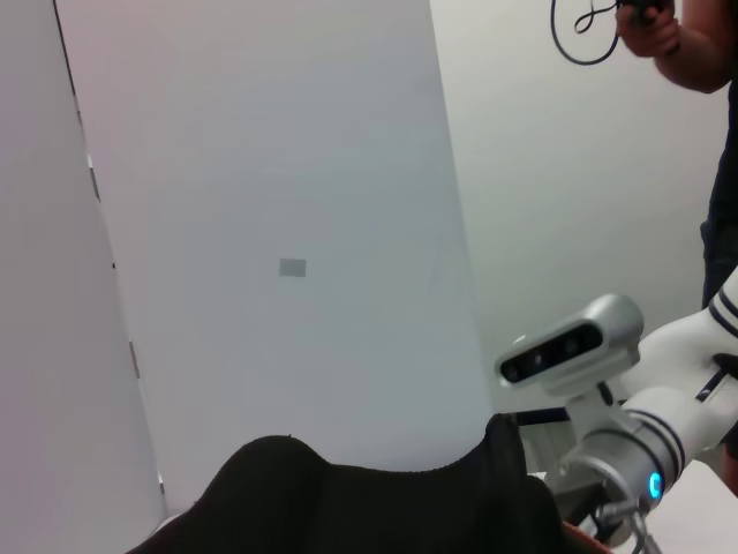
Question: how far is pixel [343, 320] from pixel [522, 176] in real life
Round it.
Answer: 118 cm

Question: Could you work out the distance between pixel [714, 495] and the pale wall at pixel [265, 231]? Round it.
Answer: 55 cm

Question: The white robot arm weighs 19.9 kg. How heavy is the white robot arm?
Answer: 19.9 kg

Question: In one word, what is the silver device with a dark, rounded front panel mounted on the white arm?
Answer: Camera

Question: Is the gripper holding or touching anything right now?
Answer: A smooth black shape fills the bottom edge of the view, but it isn't clear whether the gripper is holding or touching it.

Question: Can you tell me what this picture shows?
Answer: Pale panels stand behind a smooth black shape, with a white robot arm on the right and a person holding a dark device with a cable at the upper right.

